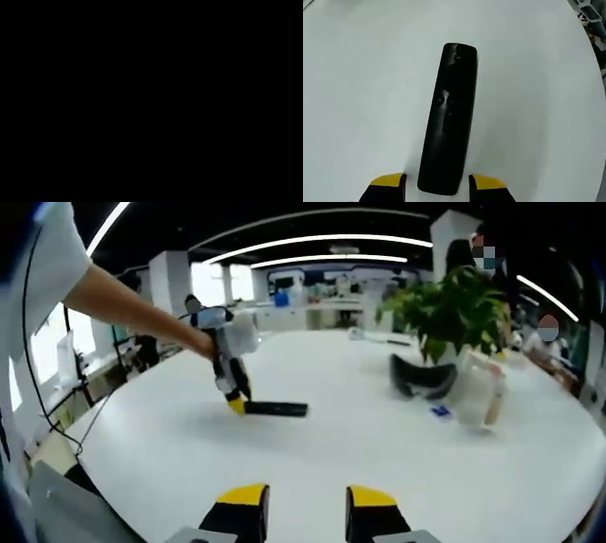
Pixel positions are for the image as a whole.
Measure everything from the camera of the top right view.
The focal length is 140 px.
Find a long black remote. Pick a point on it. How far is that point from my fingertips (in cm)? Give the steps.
Where the fingertips would meet: pixel (436, 158), depth ≈ 12.4 cm
Long black remote: pixel (448, 116), depth ≈ 13.0 cm
Ahead = object depth - fingertip depth = 13.0 - 12.4 = 0.6 cm
Right of the fingertips ≈ 1.1 cm
Down from the fingertips ≈ -3.9 cm
Distance = √(ahead² + right² + down²) = √(0.6² + 1.1² + (-3.9)²) = 4.1 cm
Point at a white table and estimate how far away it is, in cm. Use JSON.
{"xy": [353, 67], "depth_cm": 15.8}
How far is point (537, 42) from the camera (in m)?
0.166
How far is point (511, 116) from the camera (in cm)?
14.1
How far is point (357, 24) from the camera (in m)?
0.178
